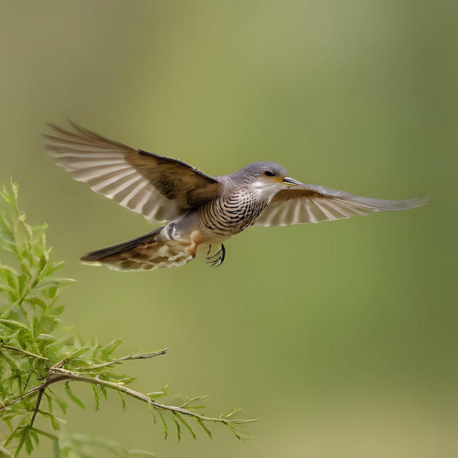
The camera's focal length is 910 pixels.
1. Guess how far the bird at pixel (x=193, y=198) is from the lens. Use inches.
46.2 in
